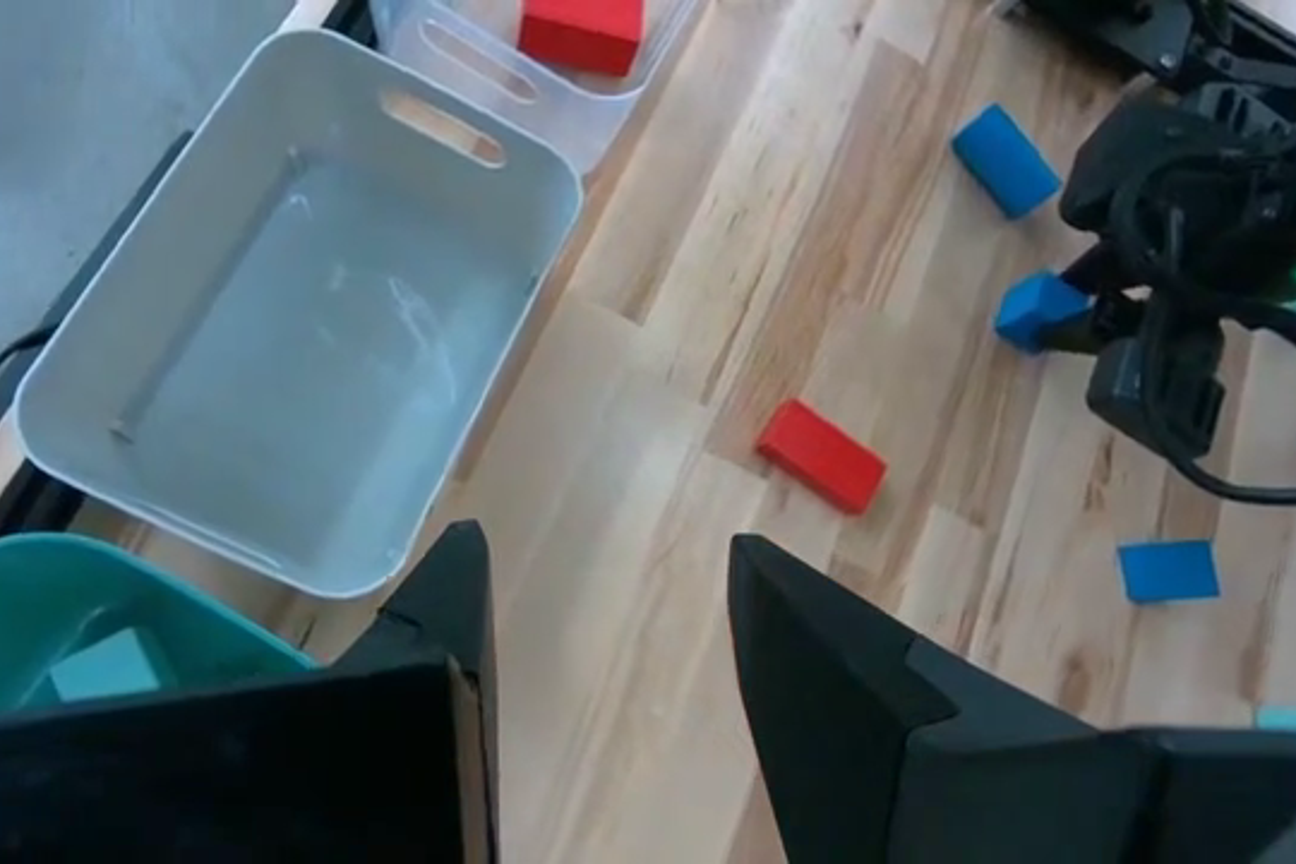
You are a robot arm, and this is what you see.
What distance separates the blue cube at [1006, 164] from the teal bin at [51, 615]?
Answer:
Roughly 51.5 cm.
From the image, estimate how long the blue cube at [1006, 164] really is.
Answer:
I'd say 6.1 cm.
What's the depth of the blue cube at [1006, 164] in this frame?
Answer:
Close to 44.1 cm.
what is distance of the teal bin to the camera
Answer:
Roughly 29.2 cm.
